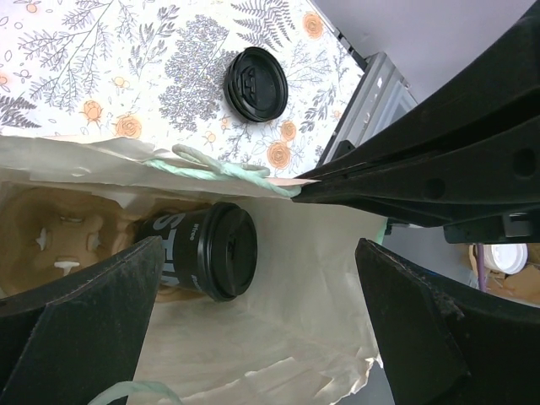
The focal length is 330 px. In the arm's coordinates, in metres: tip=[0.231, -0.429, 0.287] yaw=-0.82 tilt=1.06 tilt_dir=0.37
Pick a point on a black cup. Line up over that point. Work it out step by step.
Black cup: pixel (208, 244)
Going straight down, the gripper lands at: (133, 234)
Error right in the image ≈ 0.029 m
Error up in the image ≈ -0.005 m
Image right, in the arm's axes = (cos(yaw), sin(yaw)) = (cos(-0.82), sin(-0.82)) = (0.682, -0.731)
Image up, in the arm's axes = (-sin(yaw), cos(yaw)) = (0.731, 0.682)
Move = error right * image right + error up * image up = 0.029 * (0.682, -0.731) + (-0.005) * (0.731, 0.682) = (0.016, -0.025) m
Target = tip + move = (0.231, -0.429) + (0.016, -0.025) = (0.247, -0.454) m
Length of the move = sqrt(0.016^2 + (-0.025)^2) = 0.030 m
Already lined up (within 0.02 m)? 0.030 >= 0.02, so no
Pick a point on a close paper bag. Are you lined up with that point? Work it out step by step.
Close paper bag: pixel (293, 341)
Going straight down, the gripper lands at: (133, 234)
Error right in the image ≈ 0.073 m
Error up in the image ≈ -0.075 m
Image right, in the arm's axes = (cos(yaw), sin(yaw)) = (cos(-0.82), sin(-0.82)) = (0.682, -0.731)
Image up, in the arm's axes = (-sin(yaw), cos(yaw)) = (0.731, 0.682)
Move = error right * image right + error up * image up = 0.073 * (0.682, -0.731) + (-0.075) * (0.731, 0.682) = (-0.005, -0.105) m
Target = tip + move = (0.231, -0.429) + (-0.005, -0.105) = (0.226, -0.534) m
Length of the move = sqrt((-0.005)^2 + (-0.105)^2) = 0.105 m
Lined up (within 0.02 m)? 0.105 >= 0.02, so no
